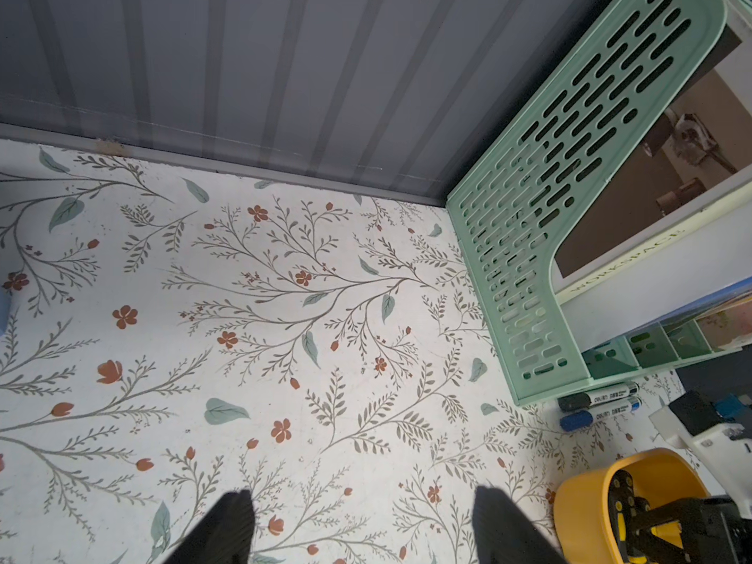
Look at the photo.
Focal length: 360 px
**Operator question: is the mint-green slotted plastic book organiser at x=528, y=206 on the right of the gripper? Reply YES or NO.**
YES

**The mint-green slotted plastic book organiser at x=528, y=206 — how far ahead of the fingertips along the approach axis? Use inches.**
roughly 12 inches

